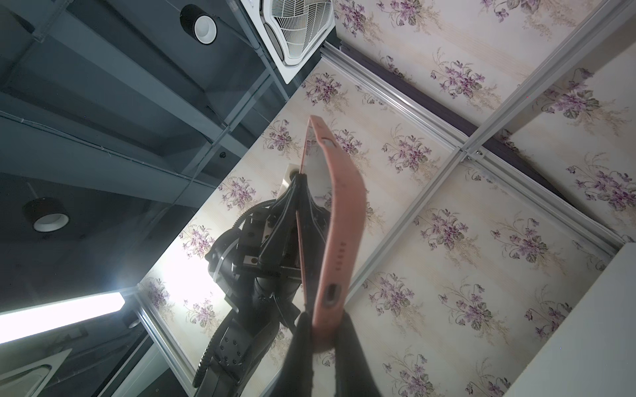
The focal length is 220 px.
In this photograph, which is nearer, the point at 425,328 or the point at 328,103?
the point at 425,328

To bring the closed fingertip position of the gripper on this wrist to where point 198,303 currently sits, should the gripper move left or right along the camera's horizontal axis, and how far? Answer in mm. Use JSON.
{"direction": "left", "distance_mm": 404}

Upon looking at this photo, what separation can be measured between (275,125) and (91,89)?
2.085 m

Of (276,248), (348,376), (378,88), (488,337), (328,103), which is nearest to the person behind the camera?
(348,376)

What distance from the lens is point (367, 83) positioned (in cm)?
72.8

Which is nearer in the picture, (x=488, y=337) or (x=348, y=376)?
(x=348, y=376)

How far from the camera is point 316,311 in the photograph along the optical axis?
78mm

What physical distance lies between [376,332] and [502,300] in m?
0.339

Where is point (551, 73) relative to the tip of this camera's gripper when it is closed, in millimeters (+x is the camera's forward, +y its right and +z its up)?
(243, 350, 227)

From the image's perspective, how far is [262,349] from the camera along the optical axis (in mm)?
309

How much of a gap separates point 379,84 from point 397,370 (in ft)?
2.583

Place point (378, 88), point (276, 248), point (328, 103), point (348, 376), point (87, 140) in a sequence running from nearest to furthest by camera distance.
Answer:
point (348, 376)
point (276, 248)
point (378, 88)
point (328, 103)
point (87, 140)

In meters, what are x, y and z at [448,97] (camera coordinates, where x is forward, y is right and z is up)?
(0.645, 0.370, 0.271)

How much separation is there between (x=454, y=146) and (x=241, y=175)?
26.94 inches

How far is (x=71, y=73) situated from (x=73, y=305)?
1.997 m

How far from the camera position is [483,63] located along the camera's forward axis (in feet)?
1.639

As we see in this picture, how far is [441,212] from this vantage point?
0.650 m

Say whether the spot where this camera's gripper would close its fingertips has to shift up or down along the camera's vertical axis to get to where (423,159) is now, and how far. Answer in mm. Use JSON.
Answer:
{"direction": "up", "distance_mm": 159}

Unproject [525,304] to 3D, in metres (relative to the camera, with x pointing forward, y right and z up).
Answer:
(0.574, 0.530, -0.258)

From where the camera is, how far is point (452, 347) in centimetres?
59.2

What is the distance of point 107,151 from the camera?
177.8 centimetres

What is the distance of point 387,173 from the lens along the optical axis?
696 mm

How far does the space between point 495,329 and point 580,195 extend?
0.375m

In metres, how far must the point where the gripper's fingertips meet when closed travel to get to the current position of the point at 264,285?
0.185

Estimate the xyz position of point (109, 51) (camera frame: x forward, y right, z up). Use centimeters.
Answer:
(151.8, -143.7, 93.0)

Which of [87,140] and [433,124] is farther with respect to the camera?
[87,140]

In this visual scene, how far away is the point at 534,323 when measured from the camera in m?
0.563
